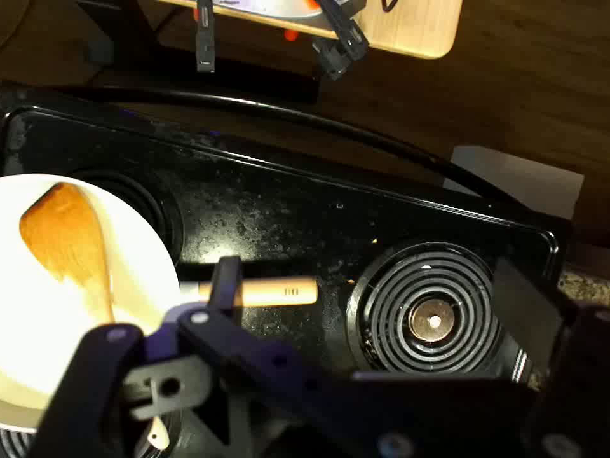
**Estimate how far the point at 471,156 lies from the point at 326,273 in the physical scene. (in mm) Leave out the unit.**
1231

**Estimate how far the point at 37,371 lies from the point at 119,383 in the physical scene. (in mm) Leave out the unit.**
553

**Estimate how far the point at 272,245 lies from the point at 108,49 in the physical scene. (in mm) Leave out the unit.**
1121

